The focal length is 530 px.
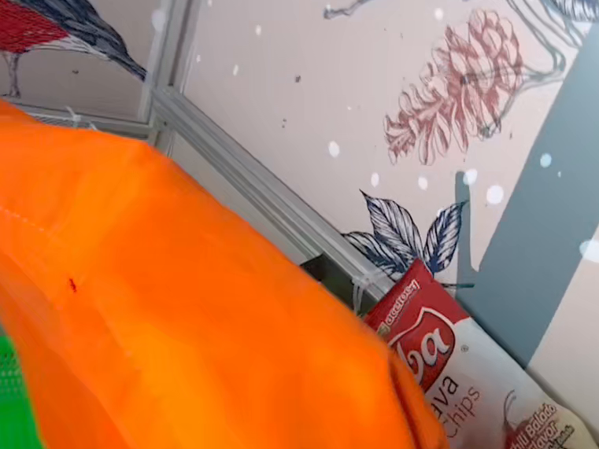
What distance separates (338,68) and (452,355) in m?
0.353

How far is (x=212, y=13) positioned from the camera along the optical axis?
2.536 ft

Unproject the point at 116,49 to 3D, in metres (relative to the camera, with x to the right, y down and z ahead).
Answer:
(-0.237, -0.220, 0.795)

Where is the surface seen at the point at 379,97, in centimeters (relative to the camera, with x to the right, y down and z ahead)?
(9.1, -12.7, 57.2)

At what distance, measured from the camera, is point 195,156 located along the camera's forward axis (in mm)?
816

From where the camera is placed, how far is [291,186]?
0.676 metres

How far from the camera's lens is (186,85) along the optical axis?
32.42 inches

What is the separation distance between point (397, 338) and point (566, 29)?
0.930 feet

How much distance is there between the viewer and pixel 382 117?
1.872ft

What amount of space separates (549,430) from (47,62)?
0.717 m

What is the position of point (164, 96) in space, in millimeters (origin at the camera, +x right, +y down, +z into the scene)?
(-181, -168, 818)

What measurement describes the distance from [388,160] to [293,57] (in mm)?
187

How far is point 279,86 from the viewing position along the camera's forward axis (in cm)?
68.6

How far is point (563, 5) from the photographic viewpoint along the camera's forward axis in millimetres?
427

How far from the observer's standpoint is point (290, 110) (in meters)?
0.673

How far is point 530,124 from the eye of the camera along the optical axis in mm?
448
